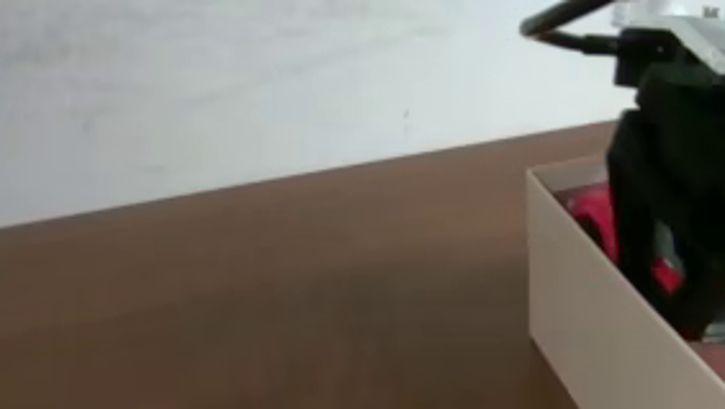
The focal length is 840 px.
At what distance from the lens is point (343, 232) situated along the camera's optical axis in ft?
1.795

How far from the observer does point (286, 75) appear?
0.611 meters

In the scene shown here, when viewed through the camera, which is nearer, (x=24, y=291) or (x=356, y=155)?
(x=24, y=291)

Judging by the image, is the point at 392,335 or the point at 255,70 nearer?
the point at 392,335

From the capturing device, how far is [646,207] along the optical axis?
0.951 feet

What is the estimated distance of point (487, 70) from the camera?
0.633 meters

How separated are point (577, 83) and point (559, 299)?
325 millimetres

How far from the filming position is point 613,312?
0.999 feet

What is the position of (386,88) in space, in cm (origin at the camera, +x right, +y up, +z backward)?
(1.9, 8.5, -62.6)

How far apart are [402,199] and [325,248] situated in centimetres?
8.0

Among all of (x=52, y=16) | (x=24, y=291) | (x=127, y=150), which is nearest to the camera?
(x=24, y=291)

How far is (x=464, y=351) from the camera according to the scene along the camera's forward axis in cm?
41.7

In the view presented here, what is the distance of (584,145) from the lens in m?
0.630

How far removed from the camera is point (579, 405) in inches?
14.26

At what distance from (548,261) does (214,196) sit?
31.8 centimetres

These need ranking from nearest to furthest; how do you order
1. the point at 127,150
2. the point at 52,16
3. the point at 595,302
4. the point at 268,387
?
the point at 595,302
the point at 268,387
the point at 52,16
the point at 127,150

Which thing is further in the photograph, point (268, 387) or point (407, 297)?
point (407, 297)

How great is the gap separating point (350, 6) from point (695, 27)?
1.087ft

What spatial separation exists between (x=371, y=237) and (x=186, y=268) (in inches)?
4.62

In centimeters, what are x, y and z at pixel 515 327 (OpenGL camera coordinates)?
(8.0, -6.5, -42.9)

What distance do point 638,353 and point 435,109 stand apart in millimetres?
376

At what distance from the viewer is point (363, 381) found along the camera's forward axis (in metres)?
0.404

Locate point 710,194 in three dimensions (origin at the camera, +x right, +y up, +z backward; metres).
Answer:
(0.106, 0.003, -0.246)
